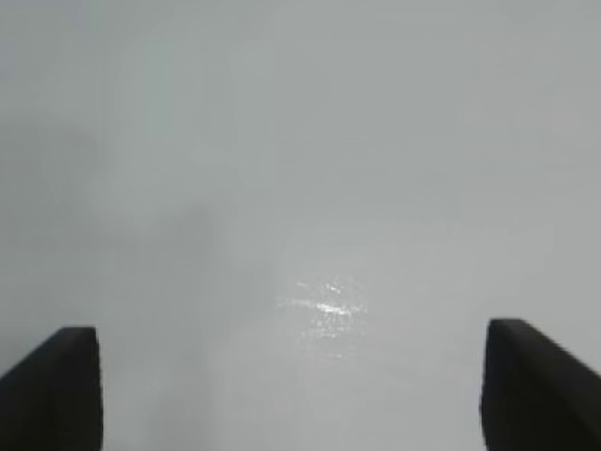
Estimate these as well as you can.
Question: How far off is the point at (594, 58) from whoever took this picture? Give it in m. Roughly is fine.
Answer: 0.48

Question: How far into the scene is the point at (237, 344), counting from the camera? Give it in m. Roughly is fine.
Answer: 0.36

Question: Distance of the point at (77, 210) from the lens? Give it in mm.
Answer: 396

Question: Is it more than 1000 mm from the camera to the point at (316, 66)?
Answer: no

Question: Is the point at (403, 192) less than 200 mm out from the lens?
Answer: no

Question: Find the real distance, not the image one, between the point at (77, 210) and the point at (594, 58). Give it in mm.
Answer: 342

